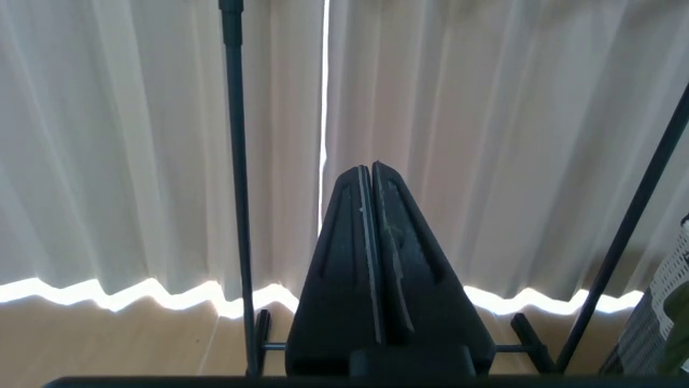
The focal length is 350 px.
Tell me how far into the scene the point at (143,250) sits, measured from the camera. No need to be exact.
101 centimeters
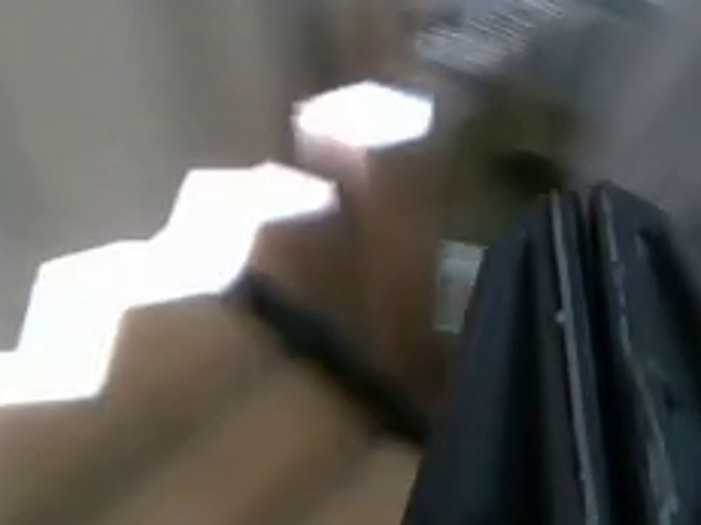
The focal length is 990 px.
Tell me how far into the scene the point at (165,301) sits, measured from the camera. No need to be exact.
117 centimeters
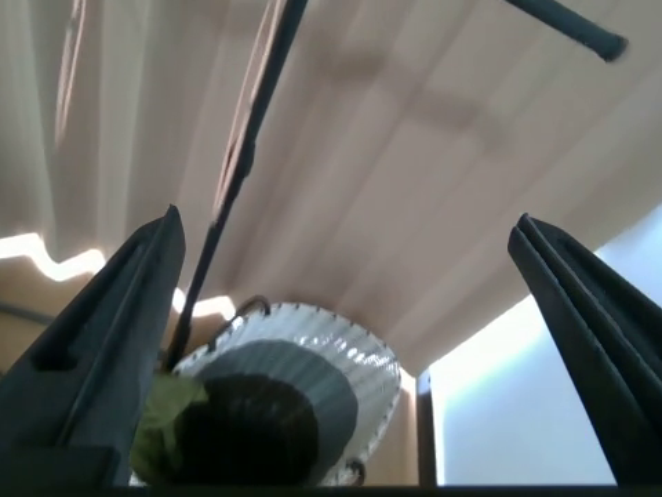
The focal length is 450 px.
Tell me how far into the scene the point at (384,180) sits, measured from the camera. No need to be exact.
101 centimeters
